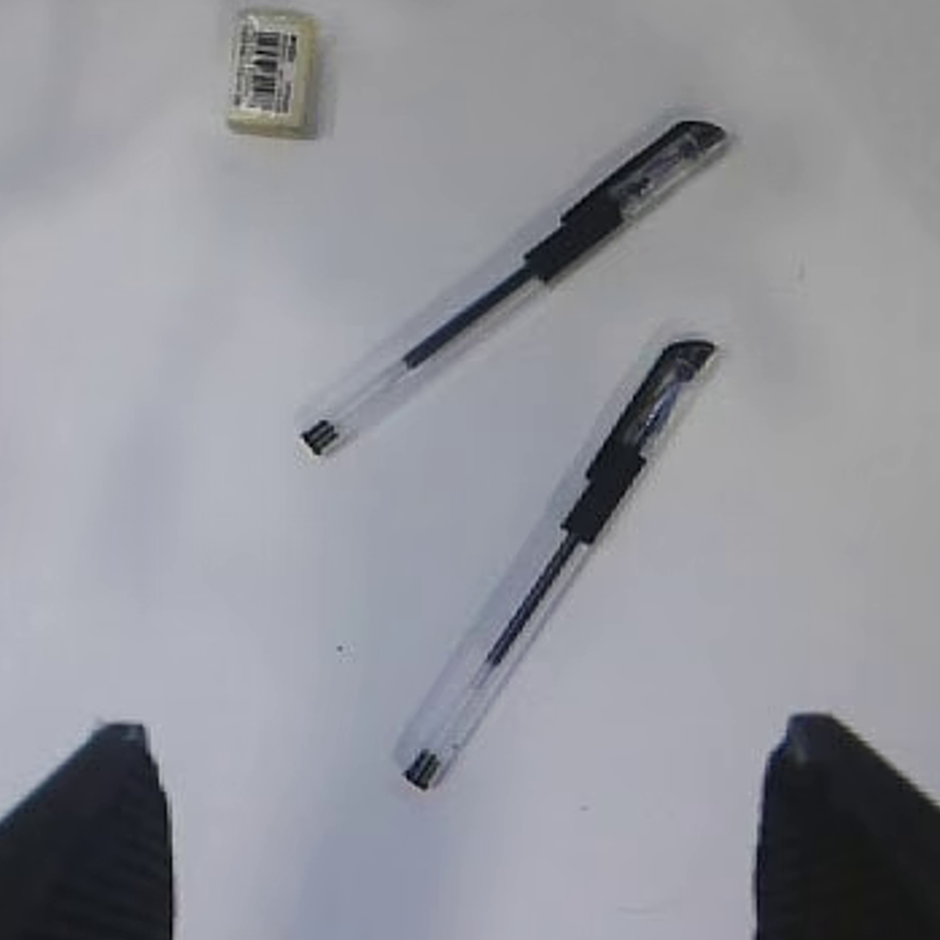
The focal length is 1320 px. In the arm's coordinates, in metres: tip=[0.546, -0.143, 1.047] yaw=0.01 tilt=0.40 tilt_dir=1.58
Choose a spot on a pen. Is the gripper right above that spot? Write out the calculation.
Pen: pixel (499, 639)
Going straight down, the gripper lands at: (441, 548)
Error right in the image: about 0.016 m
Error up in the image: about -0.026 m
Image right, in the arm's axes = (cos(yaw), sin(yaw)) = (cos(0.01), sin(0.01)) = (1.000, 0.010)
Image up, in the arm's axes = (-sin(yaw), cos(yaw)) = (-0.010, 1.000)
Move = error right * image right + error up * image up = 0.016 * (1.000, 0.010) + (-0.026) * (-0.010, 1.000) = (0.016, -0.026) m
New position = tip + move = (0.546, -0.143) + (0.016, -0.026) = (0.562, -0.169) m
Distance to move = sqrt(0.016^2 + (-0.026)^2) = 0.031 m
Lined up (within 0.02 m)? 0.031 >= 0.02, so no
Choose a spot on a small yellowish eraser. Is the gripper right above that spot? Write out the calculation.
Small yellowish eraser: pixel (270, 36)
Going straight down, the gripper lands at: (441, 548)
Error right in the image: about -0.049 m
Error up in the image: about 0.147 m
Image right, in the arm's axes = (cos(yaw), sin(yaw)) = (cos(0.01), sin(0.01)) = (1.000, 0.010)
Image up, in the arm's axes = (-sin(yaw), cos(yaw)) = (-0.010, 1.000)
Move = error right * image right + error up * image up = -0.049 * (1.000, 0.010) + 0.147 * (-0.010, 1.000) = (-0.050, 0.147) m
New position = tip + move = (0.546, -0.143) + (-0.050, 0.147) = (0.496, 0.004) m
Distance to move = sqrt((-0.050)^2 + 0.147^2) = 0.155 m
Lined up (within 0.02 m)? 0.155 >= 0.02, so no
